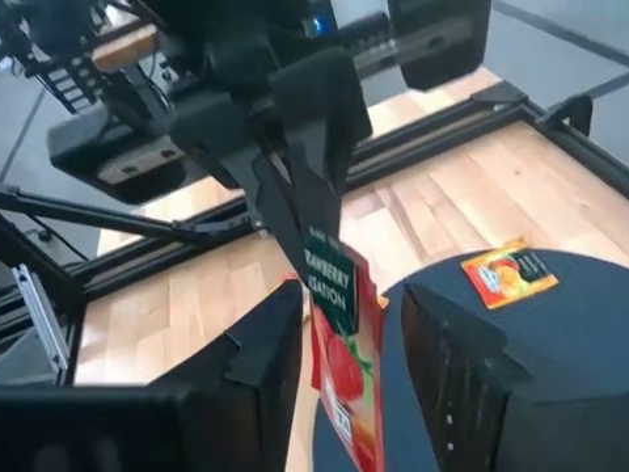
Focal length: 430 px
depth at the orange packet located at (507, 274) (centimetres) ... 45.6
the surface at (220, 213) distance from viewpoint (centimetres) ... 65.3
